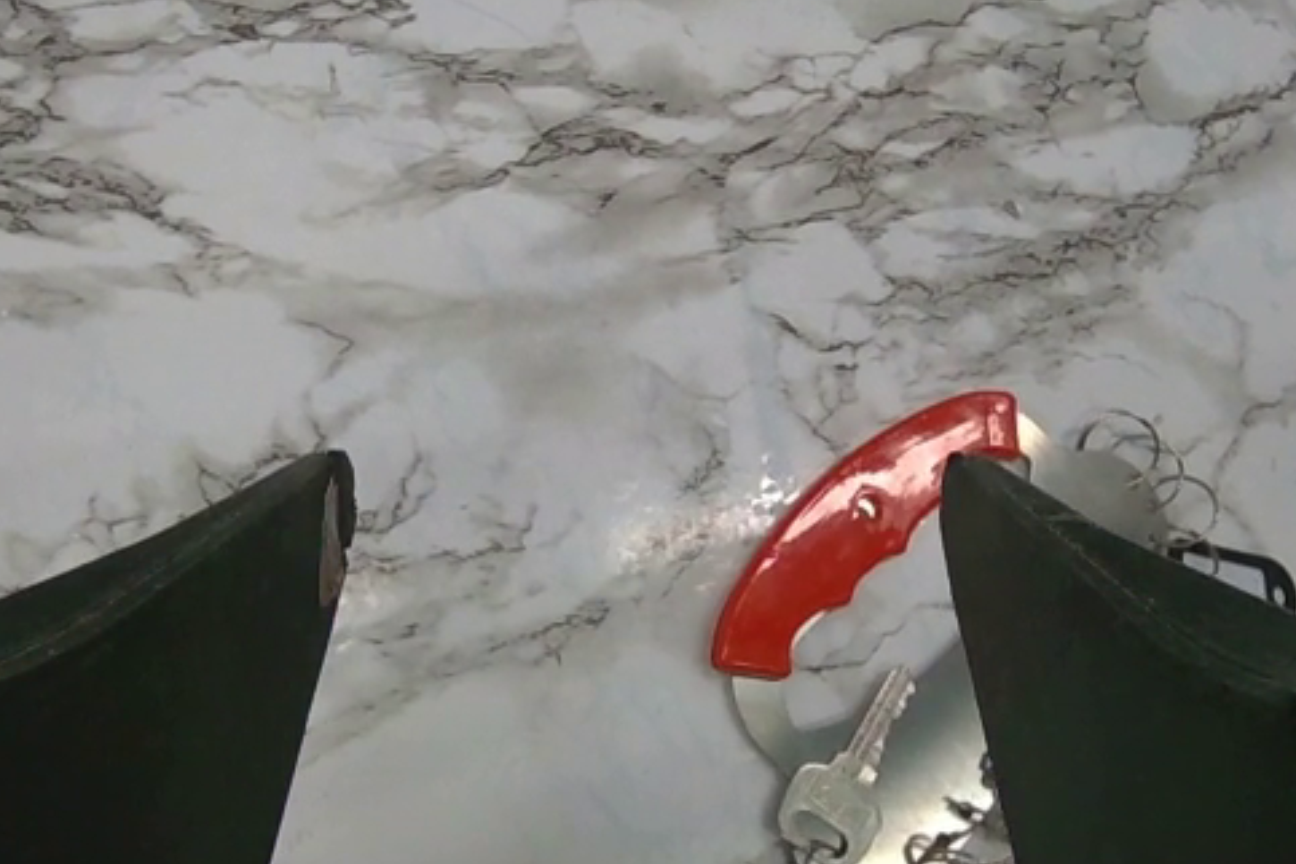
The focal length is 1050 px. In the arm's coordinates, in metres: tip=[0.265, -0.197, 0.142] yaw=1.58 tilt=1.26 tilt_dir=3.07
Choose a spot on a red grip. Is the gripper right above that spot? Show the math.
Red grip: pixel (857, 519)
Spot straight below the gripper: (537, 607)
Offset right in the image: about 0.084 m
Offset up in the image: about 0.025 m
Image right, in the arm's axes = (cos(yaw), sin(yaw)) = (cos(1.58), sin(1.58)) = (-0.009, 1.000)
Image up, in the arm's axes = (-sin(yaw), cos(yaw)) = (-1.000, -0.009)
Move = offset right * image right + offset up * image up = 0.084 * (-0.009, 1.000) + 0.025 * (-1.000, -0.009) = (-0.026, 0.084) m
New position = tip + move = (0.265, -0.197) + (-0.026, 0.084) = (0.239, -0.113) m
Length of the move = sqrt((-0.026)^2 + 0.084^2) = 0.088 m
Lined up (within 0.02 m)? 0.088 >= 0.02, so no
